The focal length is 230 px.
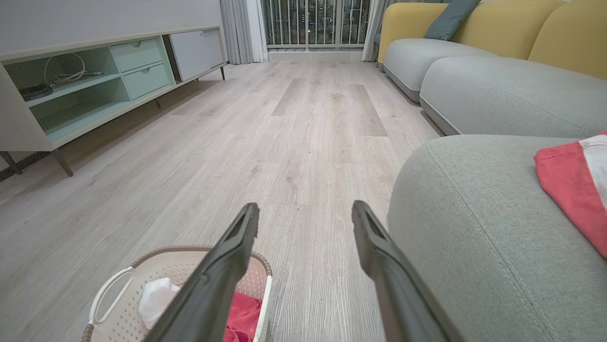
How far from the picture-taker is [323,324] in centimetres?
52.6

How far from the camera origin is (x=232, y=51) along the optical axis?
3423 mm

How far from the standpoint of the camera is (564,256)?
22.6 centimetres

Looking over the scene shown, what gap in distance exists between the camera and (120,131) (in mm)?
1516

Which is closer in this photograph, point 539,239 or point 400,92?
point 539,239

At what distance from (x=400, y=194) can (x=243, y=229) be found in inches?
19.38

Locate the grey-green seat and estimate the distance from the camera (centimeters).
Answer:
(473,228), 30.2 centimeters

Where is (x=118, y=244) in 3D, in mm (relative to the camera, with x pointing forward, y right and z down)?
(736, -586, 233)

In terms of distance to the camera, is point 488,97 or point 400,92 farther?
point 400,92

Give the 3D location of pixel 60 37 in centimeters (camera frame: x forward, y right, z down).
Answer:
(122.6, -133.3, -73.9)

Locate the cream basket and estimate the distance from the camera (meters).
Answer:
[189,248], 0.519 meters

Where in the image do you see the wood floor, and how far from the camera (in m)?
[303,133], 1.417 m

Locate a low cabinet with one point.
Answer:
(94,85)

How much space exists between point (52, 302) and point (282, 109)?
1.554m

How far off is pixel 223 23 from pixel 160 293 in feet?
11.805

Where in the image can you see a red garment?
[564,190]

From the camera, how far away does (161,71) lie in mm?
1615

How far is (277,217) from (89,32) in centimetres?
168.4

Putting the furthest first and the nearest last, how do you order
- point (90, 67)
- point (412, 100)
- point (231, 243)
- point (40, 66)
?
point (412, 100)
point (90, 67)
point (40, 66)
point (231, 243)

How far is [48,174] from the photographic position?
3.670 feet

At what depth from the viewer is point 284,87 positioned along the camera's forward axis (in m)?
2.388

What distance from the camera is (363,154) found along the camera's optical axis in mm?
1177
